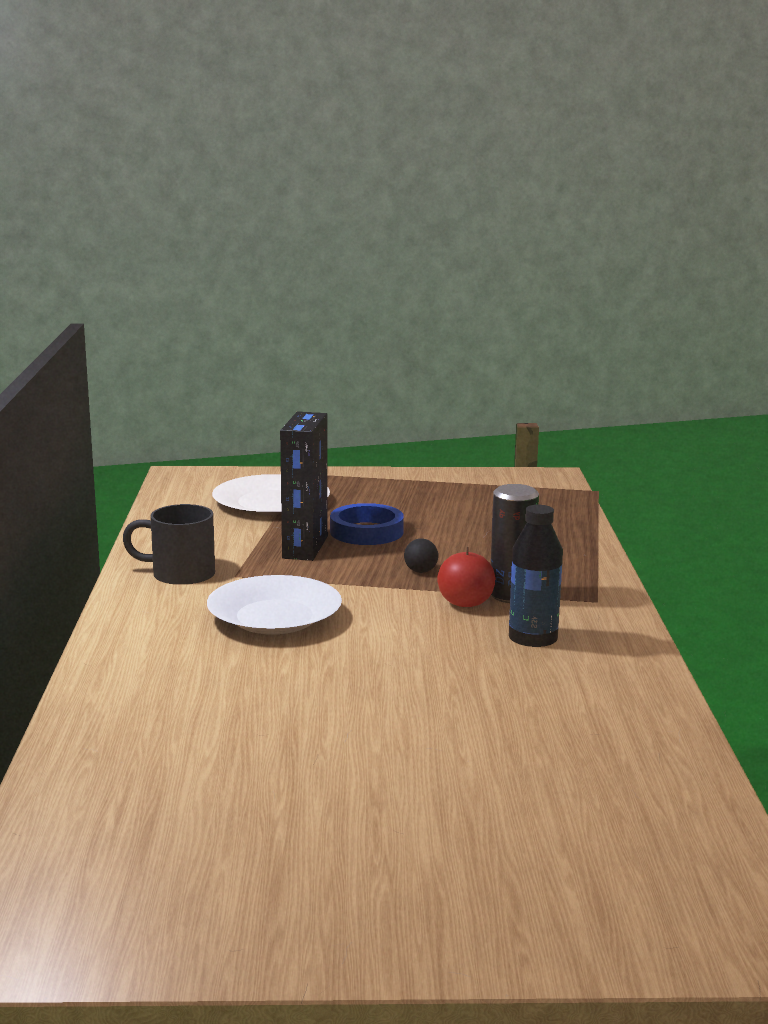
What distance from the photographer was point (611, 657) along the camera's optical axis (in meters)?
1.429

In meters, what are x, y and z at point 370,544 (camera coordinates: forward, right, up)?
(1.741, -0.018, -0.043)

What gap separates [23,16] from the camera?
418.9 centimetres

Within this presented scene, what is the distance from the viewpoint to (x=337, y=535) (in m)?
1.756

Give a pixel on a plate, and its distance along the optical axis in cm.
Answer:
(274, 603), 154.7 cm

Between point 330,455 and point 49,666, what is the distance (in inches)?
124.14

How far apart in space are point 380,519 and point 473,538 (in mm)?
136

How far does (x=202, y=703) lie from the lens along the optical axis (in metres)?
1.319

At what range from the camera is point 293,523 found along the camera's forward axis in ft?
5.488

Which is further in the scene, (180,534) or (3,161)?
(3,161)

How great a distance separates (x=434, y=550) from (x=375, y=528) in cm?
12.6

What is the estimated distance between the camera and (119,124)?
4.378 meters

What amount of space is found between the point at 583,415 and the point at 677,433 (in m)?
0.374

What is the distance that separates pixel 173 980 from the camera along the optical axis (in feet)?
3.049

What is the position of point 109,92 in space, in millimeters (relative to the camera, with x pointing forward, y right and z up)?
(4337, -899, 1374)

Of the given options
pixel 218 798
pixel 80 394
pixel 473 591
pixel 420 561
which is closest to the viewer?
pixel 218 798

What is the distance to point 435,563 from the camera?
164.1cm

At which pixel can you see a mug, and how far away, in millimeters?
[178,543], 1590 millimeters

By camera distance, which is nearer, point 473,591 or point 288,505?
point 473,591
